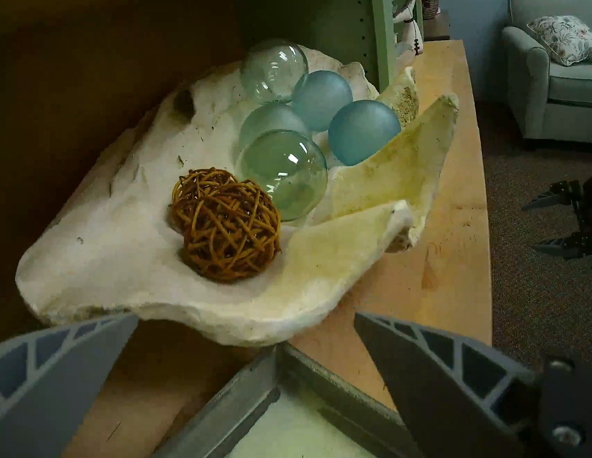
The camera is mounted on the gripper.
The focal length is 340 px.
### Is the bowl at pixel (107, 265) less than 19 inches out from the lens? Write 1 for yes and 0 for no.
1

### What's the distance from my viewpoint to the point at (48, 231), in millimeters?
Depth: 242 millimeters.

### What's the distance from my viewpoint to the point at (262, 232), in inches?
The camera is 10.3 inches from the point at (262, 232).

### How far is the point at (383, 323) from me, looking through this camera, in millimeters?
About 98 millimeters from the camera.

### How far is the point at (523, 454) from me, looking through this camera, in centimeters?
Around 5.2 centimeters.

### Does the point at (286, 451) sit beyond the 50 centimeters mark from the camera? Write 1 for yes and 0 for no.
0

